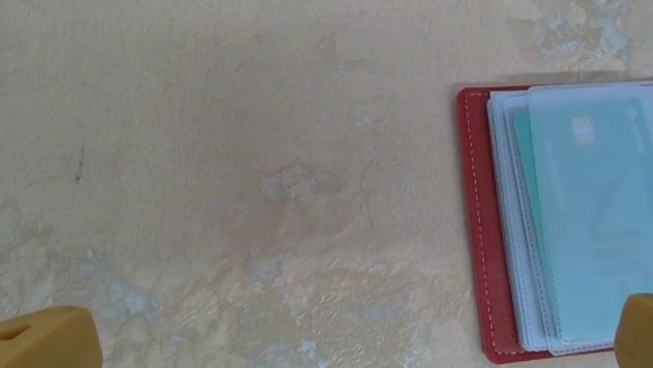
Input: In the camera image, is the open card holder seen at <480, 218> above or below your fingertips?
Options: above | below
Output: above
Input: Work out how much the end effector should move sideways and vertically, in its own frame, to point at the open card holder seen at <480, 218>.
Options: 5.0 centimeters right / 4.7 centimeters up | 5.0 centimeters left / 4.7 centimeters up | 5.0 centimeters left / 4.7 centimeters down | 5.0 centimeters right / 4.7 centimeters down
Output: 5.0 centimeters right / 4.7 centimeters down
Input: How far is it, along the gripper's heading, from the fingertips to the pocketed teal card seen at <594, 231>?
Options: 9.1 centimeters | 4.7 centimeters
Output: 9.1 centimeters
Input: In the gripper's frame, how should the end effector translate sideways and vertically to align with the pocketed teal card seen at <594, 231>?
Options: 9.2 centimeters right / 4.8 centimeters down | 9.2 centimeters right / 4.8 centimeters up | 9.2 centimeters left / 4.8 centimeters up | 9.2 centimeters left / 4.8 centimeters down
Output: 9.2 centimeters right / 4.8 centimeters down
